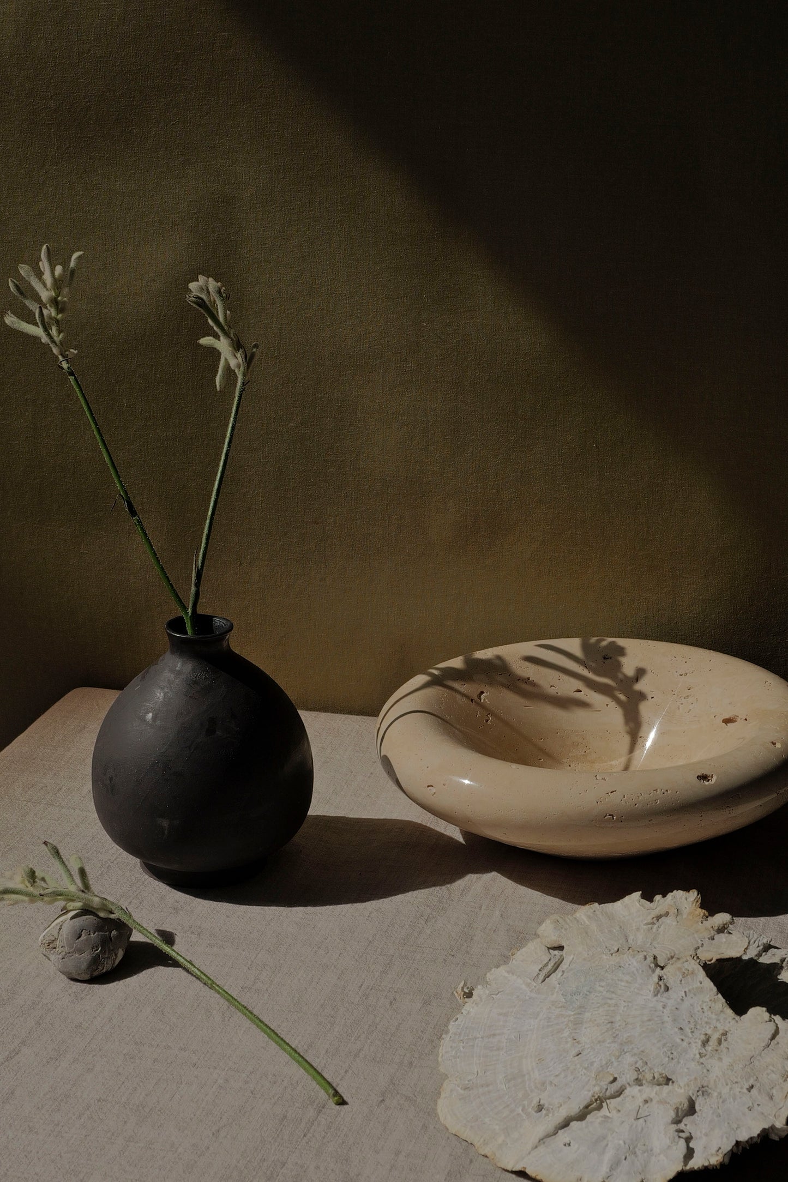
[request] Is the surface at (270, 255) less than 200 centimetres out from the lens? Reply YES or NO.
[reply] YES
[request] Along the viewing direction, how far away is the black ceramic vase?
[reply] 103.6 centimetres
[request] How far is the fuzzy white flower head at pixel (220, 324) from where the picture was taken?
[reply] 100.4 centimetres
